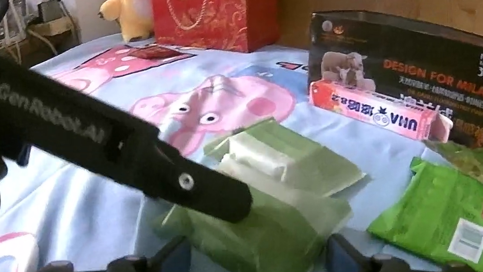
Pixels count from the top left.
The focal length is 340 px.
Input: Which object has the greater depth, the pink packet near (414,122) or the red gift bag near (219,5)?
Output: red gift bag
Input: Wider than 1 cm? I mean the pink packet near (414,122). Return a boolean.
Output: True
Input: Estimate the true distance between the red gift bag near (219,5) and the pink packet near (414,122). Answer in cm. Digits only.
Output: 37.0
